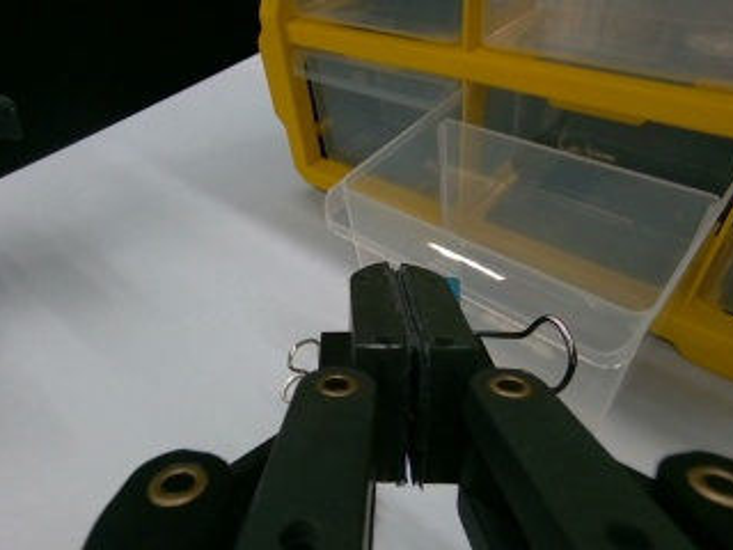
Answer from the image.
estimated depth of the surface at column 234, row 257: 32.8 centimeters.
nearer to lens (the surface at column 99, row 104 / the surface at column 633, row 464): The surface at column 633, row 464.
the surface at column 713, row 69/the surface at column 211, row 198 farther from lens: The surface at column 211, row 198.
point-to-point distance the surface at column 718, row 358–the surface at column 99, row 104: 68.9 centimeters.
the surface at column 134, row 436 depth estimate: 24.1 centimeters.
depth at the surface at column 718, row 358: 22.3 centimeters.
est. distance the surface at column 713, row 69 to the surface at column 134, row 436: 28.6 centimeters.
